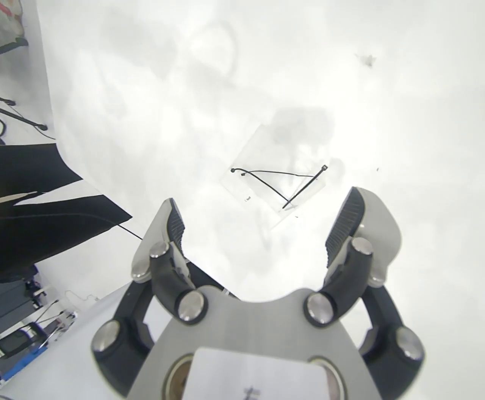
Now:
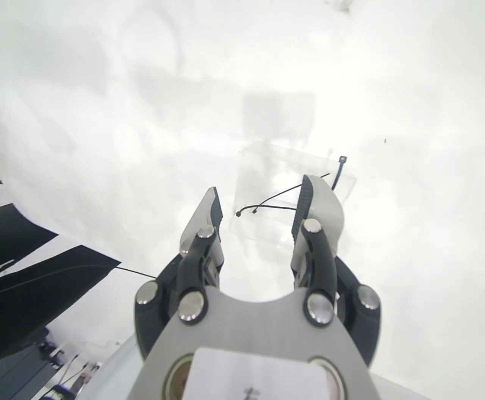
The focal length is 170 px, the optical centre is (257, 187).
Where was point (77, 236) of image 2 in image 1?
[102, 185]
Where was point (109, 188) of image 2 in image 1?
[144, 153]
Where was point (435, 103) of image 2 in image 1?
[422, 151]
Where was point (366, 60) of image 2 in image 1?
[376, 105]
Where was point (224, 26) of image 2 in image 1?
[274, 52]
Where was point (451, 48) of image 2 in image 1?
[443, 112]
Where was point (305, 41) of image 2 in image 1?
[333, 79]
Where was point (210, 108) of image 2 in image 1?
[245, 110]
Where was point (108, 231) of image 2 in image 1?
[131, 188]
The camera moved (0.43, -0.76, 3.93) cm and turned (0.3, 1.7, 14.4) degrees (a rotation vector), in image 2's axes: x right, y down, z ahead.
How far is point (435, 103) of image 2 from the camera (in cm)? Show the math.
In image 1: (422, 151)
Lens distortion: small
Corrected for the turn = (422, 151) rotated by (-0.3, -1.7, -14.4) degrees = (399, 115)
Parallax in x = 399 − 435 = -36 px
Pixels from centre = 399 − 257 = 142 px
Depth = (focal length × move right − pixels from centre × move ahead) ÷ parallax = (170 × 0.43 − 142 × 3.93) ÷ (-36) = (73.1 − 558.06) ÷ (-36) = -484.96 ÷ (-36) = 13.5 cm
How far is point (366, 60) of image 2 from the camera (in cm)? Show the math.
In image 1: (376, 105)
Lens distortion: small
Corrected for the turn = (376, 105) rotated by (-0.3, -1.7, -14.4) degrees = (345, 82)
Parallax in y = 82 − 60 = 22 px
Pixels from centre = 82 − 187 = -105 px
Depth = (focal length × move down − pixels from centre × move ahead) ÷ parallax = (170 × (-0.76) − (-105) × 3.93) ÷ 22 = (-129.2 − (-412.65)) ÷ 22 = 283.45 ÷ 22 = 12.9 cm
